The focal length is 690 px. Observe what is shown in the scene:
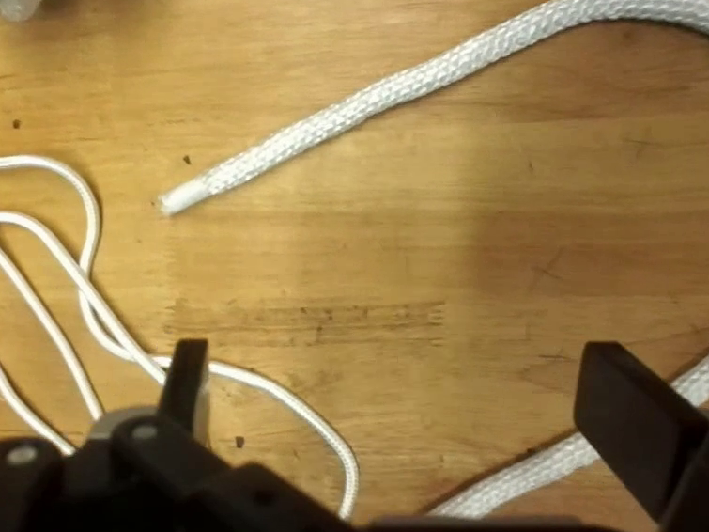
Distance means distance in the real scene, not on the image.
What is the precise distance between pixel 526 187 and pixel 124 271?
19.5 cm

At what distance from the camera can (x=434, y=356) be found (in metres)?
0.33

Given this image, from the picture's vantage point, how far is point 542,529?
0.10m

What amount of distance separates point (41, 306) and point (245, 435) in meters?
0.12

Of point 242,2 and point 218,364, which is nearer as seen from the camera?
point 242,2

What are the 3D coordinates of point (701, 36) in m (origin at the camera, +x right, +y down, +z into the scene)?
(0.139, -0.093, 0.300)

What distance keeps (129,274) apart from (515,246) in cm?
18.6

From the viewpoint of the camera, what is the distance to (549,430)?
328 mm

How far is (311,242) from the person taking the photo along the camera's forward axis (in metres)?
0.33

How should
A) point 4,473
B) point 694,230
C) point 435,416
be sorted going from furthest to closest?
point 435,416
point 694,230
point 4,473

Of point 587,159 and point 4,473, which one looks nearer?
point 4,473

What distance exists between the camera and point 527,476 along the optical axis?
0.33 meters

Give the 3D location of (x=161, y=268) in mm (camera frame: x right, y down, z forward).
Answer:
(-96, 1, 335)

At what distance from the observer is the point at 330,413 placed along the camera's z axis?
33.7cm

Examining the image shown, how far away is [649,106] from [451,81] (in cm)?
8.2

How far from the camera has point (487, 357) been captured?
327 millimetres

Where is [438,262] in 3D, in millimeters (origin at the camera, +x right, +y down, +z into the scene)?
(37, -1, 323)

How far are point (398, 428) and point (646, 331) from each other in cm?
11.7

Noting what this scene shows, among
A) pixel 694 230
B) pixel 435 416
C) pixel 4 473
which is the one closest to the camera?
pixel 4 473

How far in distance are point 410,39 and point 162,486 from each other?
25.5 centimetres

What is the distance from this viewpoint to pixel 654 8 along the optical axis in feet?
0.95

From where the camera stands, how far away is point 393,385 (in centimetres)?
33.3

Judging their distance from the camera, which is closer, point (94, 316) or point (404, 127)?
point (404, 127)
